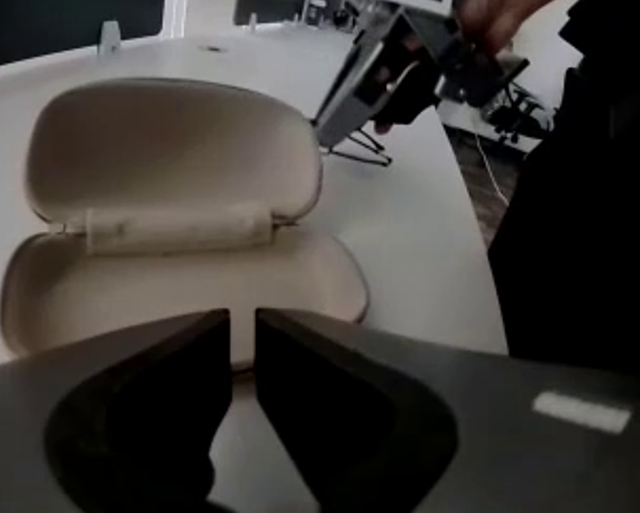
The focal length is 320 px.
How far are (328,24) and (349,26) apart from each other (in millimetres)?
221

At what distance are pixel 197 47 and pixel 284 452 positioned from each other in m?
0.67

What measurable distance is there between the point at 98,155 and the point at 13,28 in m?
0.34

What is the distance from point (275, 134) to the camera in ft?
0.57

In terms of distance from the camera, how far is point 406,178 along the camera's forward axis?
13.05 inches

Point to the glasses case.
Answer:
(178, 193)

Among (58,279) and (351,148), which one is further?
(351,148)

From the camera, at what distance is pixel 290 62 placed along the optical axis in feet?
1.96

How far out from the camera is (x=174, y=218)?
0.16 metres

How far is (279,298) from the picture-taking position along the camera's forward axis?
0.17 meters

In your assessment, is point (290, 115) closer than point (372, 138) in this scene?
Yes

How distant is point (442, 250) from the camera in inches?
10.20

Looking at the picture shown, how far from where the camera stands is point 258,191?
18.1 cm

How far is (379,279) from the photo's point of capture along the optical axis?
21.4cm

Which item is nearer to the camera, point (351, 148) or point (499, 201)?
point (351, 148)

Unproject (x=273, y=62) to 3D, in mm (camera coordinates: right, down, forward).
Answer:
(-83, -392, 563)

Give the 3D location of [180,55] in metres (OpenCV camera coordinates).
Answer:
(-0.239, -0.348, 0.447)

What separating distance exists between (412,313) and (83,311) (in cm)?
18.3
